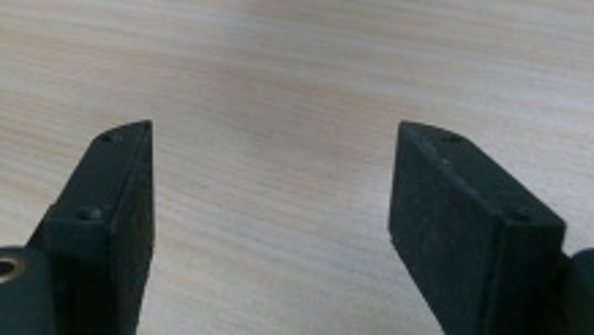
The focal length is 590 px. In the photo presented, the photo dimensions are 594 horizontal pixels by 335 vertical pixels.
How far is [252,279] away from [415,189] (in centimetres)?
6.6

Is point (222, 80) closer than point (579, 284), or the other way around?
point (579, 284)

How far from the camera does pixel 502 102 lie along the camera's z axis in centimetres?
16.2

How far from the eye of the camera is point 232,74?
0.592 feet

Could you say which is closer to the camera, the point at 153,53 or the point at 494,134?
the point at 494,134

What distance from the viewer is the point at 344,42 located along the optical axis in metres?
0.179

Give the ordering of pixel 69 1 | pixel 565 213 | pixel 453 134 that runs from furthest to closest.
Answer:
1. pixel 69 1
2. pixel 565 213
3. pixel 453 134

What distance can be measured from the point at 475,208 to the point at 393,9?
116mm

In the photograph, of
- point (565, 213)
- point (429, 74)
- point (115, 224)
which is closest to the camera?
point (115, 224)

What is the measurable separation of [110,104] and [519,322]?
0.142 meters

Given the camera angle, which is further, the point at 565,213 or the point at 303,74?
the point at 303,74

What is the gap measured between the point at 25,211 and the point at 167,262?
50 millimetres

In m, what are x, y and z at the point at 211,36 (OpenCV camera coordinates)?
(-0.028, -0.043, 0.189)

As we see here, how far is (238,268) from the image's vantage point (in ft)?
0.499

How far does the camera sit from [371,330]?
14.0cm

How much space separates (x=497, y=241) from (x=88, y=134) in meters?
0.139

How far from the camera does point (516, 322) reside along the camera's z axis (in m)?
0.078

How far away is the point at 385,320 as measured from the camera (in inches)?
5.56

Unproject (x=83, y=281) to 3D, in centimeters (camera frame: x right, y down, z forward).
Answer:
(-2.6, 1.4, 7.1)

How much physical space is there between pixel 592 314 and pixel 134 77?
0.152m

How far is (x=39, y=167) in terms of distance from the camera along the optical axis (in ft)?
0.579

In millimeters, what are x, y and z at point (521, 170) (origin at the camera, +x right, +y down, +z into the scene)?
(54, 0, 153)

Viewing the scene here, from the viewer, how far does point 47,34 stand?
203mm
